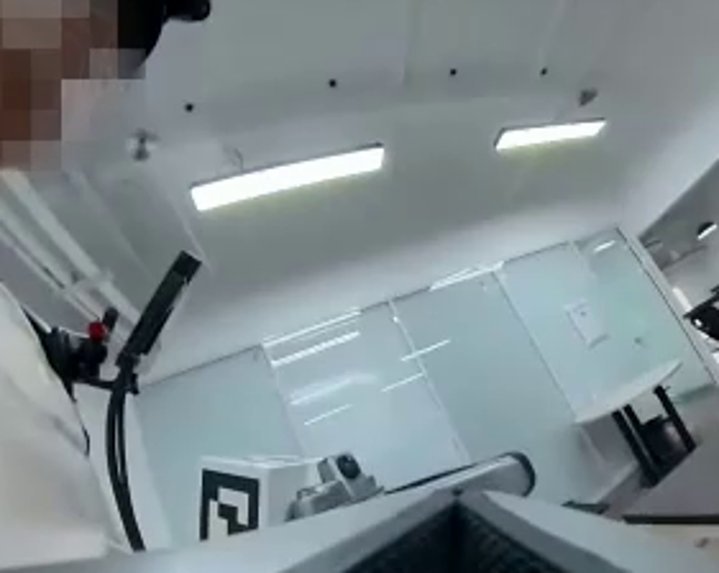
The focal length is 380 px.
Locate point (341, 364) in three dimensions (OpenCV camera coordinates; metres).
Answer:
(-0.157, 0.638, 3.192)

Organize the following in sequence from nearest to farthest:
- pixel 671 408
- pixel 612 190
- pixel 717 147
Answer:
pixel 671 408 < pixel 717 147 < pixel 612 190

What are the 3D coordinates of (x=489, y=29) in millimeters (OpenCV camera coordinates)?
(1020, -2261, 2899)

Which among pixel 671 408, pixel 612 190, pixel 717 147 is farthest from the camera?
pixel 612 190

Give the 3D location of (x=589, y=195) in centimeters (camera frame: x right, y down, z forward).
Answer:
(297.4, -125.3, 444.5)

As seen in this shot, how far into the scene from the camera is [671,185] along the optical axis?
344.4 centimetres

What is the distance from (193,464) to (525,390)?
2.784 meters

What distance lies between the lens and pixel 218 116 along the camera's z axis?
290.2 cm

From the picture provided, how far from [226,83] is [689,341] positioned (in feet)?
17.530

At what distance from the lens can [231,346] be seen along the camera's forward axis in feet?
10.544

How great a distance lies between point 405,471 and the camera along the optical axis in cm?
278.3

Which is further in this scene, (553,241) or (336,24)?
(553,241)

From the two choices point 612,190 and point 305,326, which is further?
point 612,190

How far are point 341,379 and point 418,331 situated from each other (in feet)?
2.597

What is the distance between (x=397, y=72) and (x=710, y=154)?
3300 millimetres

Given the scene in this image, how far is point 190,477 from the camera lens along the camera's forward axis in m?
2.712

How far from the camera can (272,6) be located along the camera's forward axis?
93.11 inches

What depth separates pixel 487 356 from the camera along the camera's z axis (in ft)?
10.743

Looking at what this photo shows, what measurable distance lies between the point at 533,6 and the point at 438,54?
37.93 inches

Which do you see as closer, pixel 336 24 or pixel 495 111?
pixel 336 24

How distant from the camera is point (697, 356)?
11.262 ft

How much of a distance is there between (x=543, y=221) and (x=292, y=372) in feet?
10.463

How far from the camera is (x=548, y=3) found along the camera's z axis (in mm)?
2743
